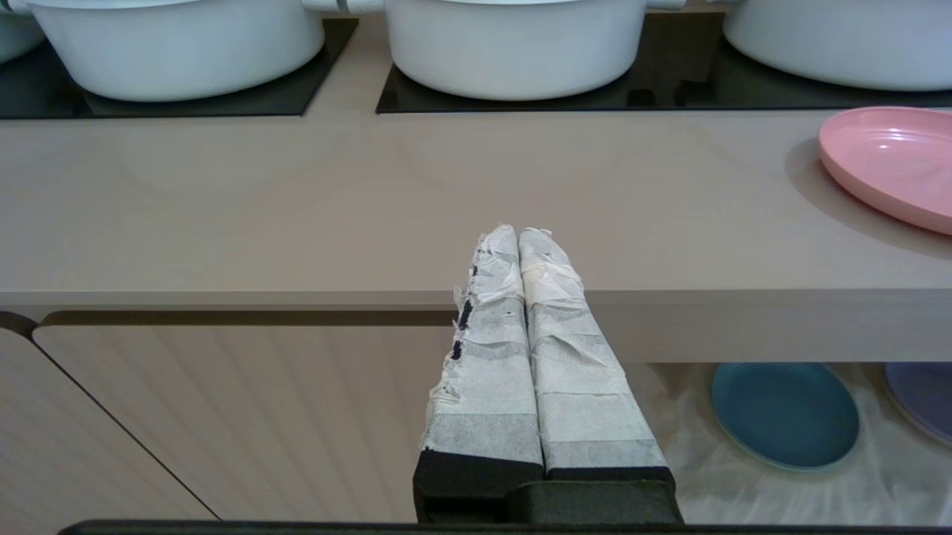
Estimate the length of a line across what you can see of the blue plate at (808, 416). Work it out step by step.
True size ≈ 18.7 cm
Edge pixels: (718, 416), (858, 416)
Apparent size = 858 − 718 = 140 px
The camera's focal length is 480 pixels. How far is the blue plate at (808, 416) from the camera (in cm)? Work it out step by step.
Distance = focal length × true size ÷ apparent size = 480 × 18.7 ÷ 140 = 64.1 cm
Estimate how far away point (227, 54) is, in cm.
46.3
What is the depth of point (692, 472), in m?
0.621
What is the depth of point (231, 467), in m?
0.468
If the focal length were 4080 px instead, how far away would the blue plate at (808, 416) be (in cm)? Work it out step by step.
Distance = focal length × true size ÷ apparent size = 4080 × 18.7 ÷ 140 = 545.0 cm
